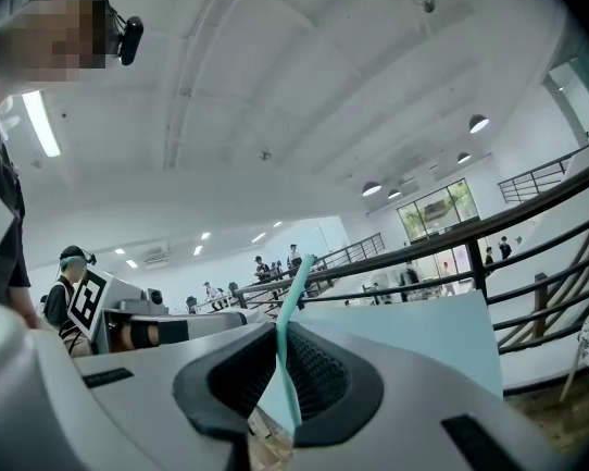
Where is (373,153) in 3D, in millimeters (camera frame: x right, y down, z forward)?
(2616, -2688, 4899)

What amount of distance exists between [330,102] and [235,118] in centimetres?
195.9

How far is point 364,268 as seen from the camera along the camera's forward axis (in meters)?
1.061

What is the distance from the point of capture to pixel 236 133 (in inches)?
109.51

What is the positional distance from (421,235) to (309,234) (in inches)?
199.99

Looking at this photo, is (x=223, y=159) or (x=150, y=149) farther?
(x=223, y=159)

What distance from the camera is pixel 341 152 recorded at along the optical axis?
4566mm

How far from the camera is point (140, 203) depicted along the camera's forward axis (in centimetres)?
208.4

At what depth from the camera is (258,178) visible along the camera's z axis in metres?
3.844

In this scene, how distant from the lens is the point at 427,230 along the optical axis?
20.185ft

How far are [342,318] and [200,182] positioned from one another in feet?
10.898

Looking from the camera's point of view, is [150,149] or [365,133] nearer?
[150,149]

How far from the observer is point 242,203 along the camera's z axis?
344.9 cm

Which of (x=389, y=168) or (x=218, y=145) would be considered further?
(x=389, y=168)

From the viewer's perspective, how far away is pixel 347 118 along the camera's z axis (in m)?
3.358

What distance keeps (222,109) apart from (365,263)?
9.857 feet

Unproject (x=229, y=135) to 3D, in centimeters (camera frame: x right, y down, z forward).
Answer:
(-121.5, -195.0, 275.9)

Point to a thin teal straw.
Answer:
(291,299)
